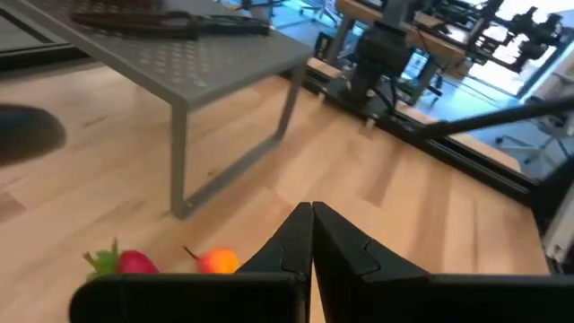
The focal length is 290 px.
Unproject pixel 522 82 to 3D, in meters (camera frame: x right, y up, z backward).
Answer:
(2.569, 0.905, -3.160)

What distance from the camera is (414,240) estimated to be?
0.353m

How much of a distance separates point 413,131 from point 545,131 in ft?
9.298

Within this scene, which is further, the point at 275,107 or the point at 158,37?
the point at 275,107

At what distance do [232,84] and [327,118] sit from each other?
1.015 ft

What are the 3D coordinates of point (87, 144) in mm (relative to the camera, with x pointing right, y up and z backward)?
(-222, 21, -317)

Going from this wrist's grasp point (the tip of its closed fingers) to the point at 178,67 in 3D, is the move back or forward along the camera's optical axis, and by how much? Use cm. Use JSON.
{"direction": "forward", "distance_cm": 11.5}

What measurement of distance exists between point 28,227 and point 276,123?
320 mm

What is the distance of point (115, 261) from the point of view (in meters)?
0.212

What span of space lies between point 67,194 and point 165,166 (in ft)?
0.305

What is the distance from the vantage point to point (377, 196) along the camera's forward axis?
396 mm

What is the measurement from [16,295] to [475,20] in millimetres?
2178

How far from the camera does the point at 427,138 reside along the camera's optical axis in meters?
0.523

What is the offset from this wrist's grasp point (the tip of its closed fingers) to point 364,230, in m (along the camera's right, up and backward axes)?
(0.079, -0.058, -0.231)

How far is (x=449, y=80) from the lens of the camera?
3520mm

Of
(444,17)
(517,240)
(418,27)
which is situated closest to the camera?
(517,240)

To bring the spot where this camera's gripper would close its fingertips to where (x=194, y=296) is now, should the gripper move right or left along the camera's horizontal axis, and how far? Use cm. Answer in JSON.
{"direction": "left", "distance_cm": 2.1}

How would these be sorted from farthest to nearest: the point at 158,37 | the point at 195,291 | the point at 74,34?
1. the point at 158,37
2. the point at 74,34
3. the point at 195,291

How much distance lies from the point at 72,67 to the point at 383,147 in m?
0.497

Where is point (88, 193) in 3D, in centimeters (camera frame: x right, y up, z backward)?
(-19.0, -2.7, -27.3)

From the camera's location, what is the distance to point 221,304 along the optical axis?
0.035 m

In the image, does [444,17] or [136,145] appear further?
[444,17]

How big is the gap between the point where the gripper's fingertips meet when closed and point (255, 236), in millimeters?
194

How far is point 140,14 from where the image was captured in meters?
0.248

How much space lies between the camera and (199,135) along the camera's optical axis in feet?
1.266

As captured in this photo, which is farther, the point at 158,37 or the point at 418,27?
the point at 418,27

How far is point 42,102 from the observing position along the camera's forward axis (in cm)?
34.6
